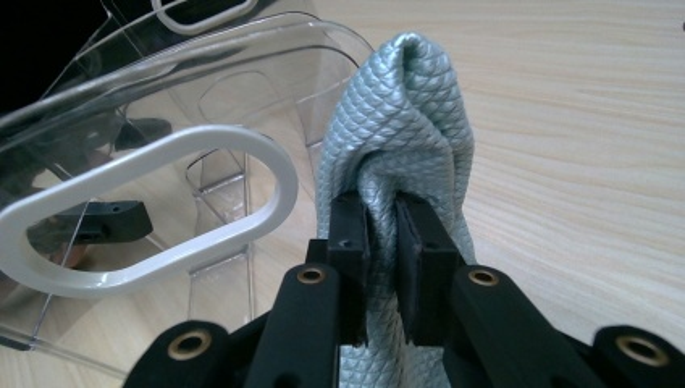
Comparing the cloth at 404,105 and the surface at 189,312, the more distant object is the surface at 189,312.
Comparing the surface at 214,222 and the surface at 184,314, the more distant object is the surface at 214,222.
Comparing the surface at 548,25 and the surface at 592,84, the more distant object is the surface at 548,25.
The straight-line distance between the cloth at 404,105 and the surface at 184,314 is 0.200 meters.
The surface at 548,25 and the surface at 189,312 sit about 0.366 meters from each other.
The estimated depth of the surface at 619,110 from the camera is 0.220 meters.
